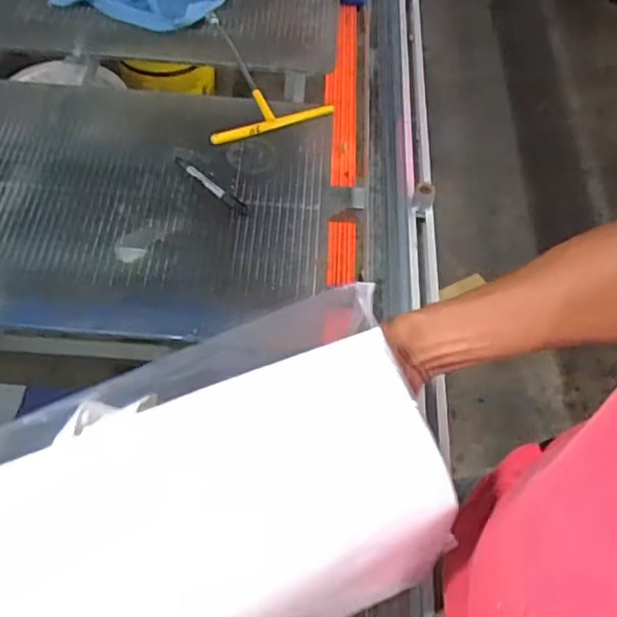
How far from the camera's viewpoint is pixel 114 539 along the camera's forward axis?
0.403 metres

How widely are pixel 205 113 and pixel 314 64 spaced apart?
0.192m

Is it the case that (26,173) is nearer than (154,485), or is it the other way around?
(154,485)

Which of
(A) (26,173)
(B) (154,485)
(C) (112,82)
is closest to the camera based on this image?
(B) (154,485)

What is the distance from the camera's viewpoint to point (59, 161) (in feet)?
2.764

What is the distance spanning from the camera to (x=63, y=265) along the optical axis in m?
0.761

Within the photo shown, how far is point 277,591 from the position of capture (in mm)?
424

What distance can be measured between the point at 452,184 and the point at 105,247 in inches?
49.88

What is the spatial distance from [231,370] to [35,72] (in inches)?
30.55

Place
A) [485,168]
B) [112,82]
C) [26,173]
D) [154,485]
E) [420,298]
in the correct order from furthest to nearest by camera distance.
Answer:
[485,168]
[112,82]
[26,173]
[420,298]
[154,485]

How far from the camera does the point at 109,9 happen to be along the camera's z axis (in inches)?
40.02

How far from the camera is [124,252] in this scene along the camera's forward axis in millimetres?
773

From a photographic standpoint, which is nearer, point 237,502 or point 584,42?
point 237,502

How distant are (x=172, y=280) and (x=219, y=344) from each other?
0.304 meters

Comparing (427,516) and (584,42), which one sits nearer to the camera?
(427,516)

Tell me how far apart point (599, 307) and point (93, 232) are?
1.927ft

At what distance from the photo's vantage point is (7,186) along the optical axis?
2.681 feet

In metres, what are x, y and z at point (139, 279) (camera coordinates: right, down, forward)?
(-0.201, -0.035, 0.751)

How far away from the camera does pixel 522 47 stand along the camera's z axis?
1.789 meters

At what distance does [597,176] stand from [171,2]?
127.3cm

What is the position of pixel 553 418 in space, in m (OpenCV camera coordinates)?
(0.548, 0.244, 1.442)

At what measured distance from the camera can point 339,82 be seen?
4.808 ft

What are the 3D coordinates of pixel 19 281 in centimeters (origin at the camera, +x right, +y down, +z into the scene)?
(-34.0, -3.2, 74.6)
